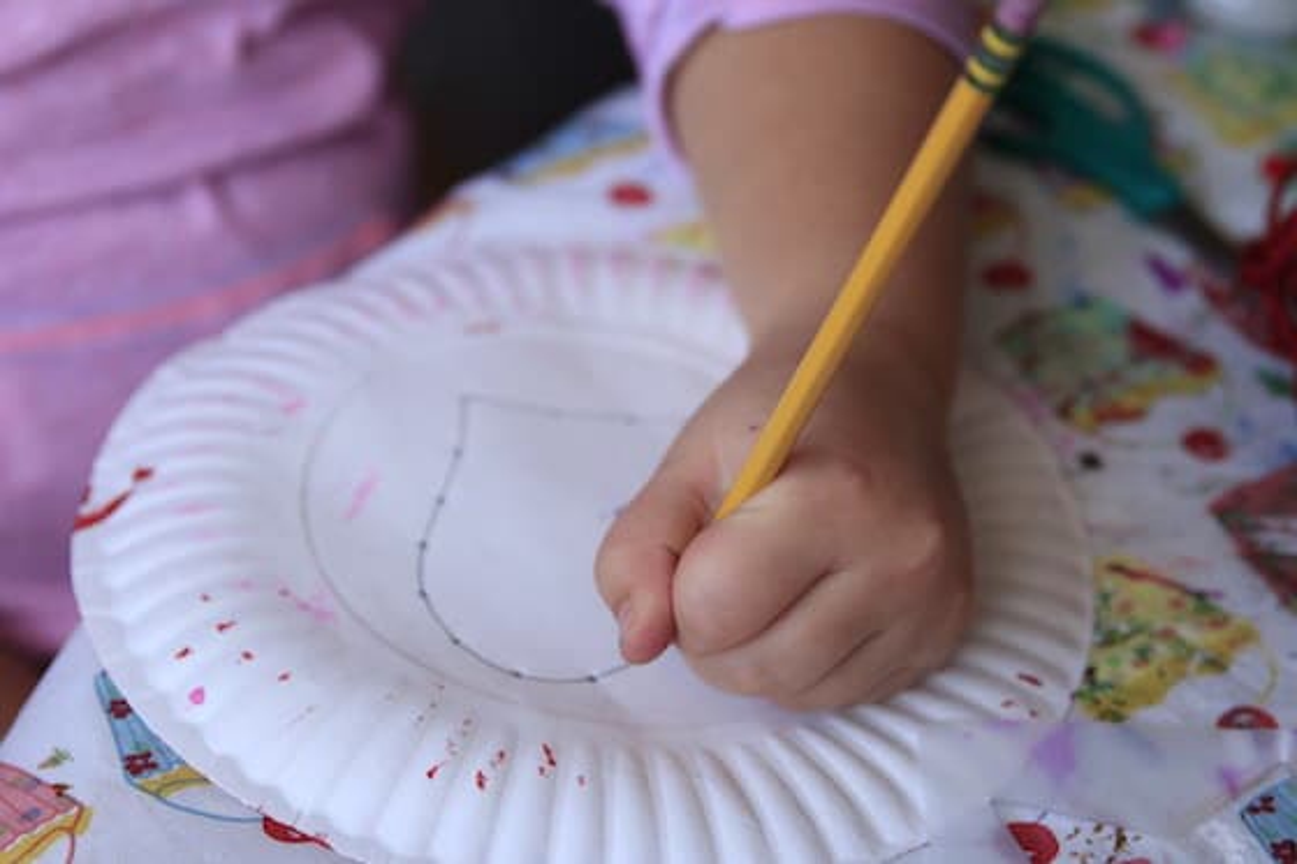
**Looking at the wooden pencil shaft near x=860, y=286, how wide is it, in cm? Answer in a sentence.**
Edge to edge, the wooden pencil shaft near x=860, y=286 spans 0.7 cm.

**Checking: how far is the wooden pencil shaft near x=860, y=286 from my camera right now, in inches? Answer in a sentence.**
The wooden pencil shaft near x=860, y=286 appears at a camera distance of 15.5 in.

